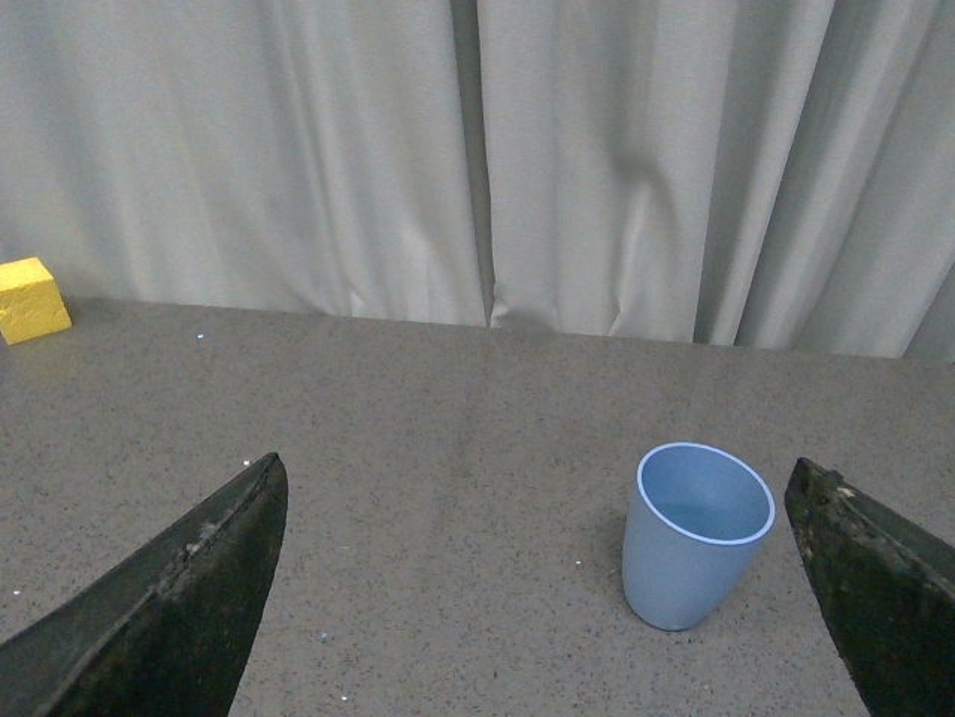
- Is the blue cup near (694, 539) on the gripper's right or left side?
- right
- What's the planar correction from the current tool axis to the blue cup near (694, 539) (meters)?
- right 0.105 meters, then down 0.168 meters
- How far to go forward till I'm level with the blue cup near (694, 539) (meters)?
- approx. 0.146 meters
